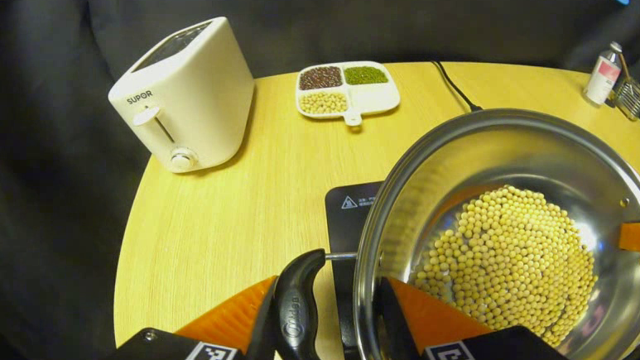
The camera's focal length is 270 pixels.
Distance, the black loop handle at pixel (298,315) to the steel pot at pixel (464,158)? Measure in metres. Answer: 0.156 m
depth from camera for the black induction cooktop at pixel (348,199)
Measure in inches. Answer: 9.1 in
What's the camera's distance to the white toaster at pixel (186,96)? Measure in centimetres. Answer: 22.1 cm
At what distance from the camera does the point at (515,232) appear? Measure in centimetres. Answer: 16.9 cm
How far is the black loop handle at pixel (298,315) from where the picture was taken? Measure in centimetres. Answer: 11.0 cm
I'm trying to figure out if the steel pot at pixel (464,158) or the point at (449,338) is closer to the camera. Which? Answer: the point at (449,338)
